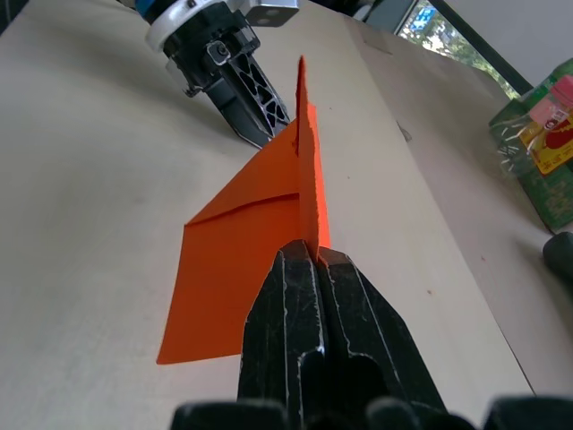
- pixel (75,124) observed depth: 22.3 centimeters
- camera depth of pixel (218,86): 24.9 centimeters
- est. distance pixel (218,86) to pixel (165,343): 17.4 centimeters
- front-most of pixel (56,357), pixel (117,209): Pixel (56,357)
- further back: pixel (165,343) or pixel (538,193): Pixel (538,193)
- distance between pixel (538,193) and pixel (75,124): 46.3 centimeters
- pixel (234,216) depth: 16.9 centimeters
